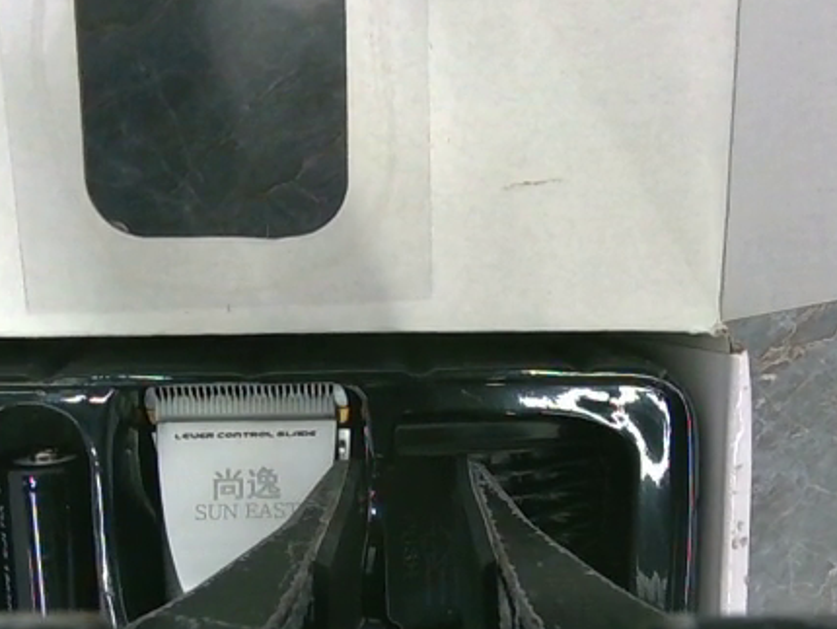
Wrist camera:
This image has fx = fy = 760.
Centering the tool tip on the white box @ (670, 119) calls for a sideways translation of 5 centimetres to the right.
Along the gripper's pointing direction, the white box lies ahead of the fingertips by 4 centimetres.
